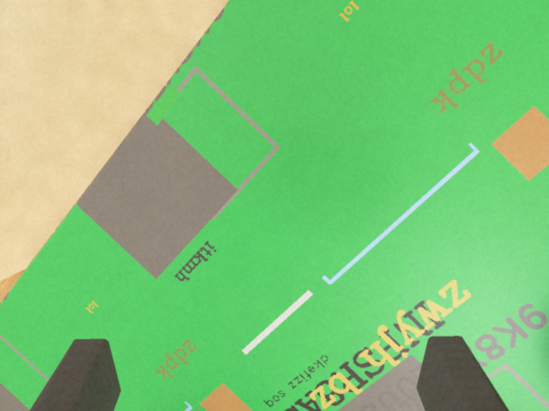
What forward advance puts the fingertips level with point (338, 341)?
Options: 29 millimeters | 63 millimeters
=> 63 millimeters
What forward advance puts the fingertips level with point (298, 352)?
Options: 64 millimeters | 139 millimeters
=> 64 millimeters
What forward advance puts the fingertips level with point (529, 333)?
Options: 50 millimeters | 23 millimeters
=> 50 millimeters
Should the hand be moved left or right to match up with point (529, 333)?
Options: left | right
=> right
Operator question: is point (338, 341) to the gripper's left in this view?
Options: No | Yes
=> No
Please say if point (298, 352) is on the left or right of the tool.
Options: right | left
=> right
